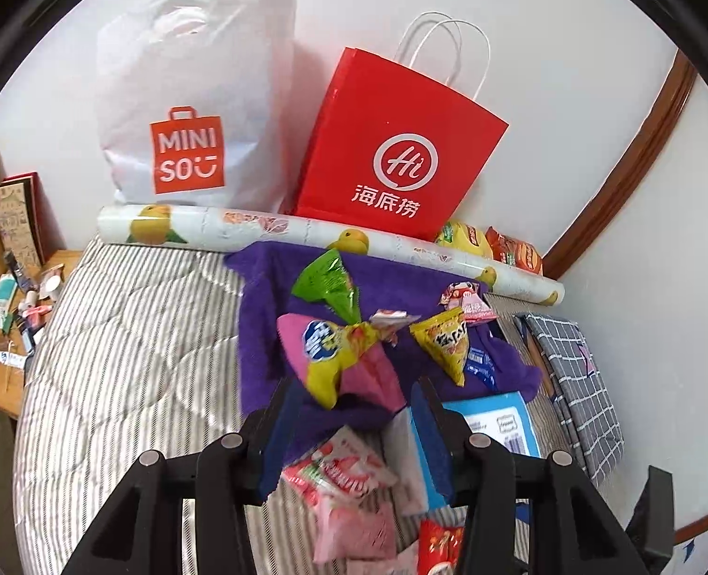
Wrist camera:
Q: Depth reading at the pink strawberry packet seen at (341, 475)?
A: 193 mm.
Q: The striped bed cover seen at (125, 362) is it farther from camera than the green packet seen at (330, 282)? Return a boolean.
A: False
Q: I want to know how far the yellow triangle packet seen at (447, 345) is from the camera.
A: 308 mm.
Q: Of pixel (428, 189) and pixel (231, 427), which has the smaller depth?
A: Pixel (231, 427).
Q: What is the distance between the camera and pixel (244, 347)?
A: 217 mm.
